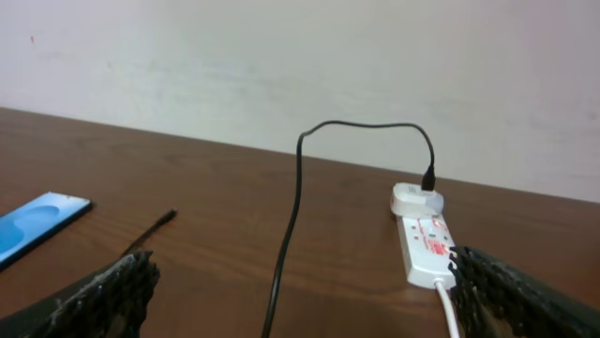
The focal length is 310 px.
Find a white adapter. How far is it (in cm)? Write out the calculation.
Position in the image: (415, 203)
Edge pixels: (391, 200), (442, 200)
Apparent span = 442 - 391 = 51 px
True span: about 7.0 cm
Depth = focal length * true span / apparent span = 310 * 7.0 / 51 = 42.5 cm
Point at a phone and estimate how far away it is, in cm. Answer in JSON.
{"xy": [38, 220], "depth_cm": 37.3}
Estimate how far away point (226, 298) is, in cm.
30.3
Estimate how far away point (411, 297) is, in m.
0.32
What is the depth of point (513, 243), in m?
0.43
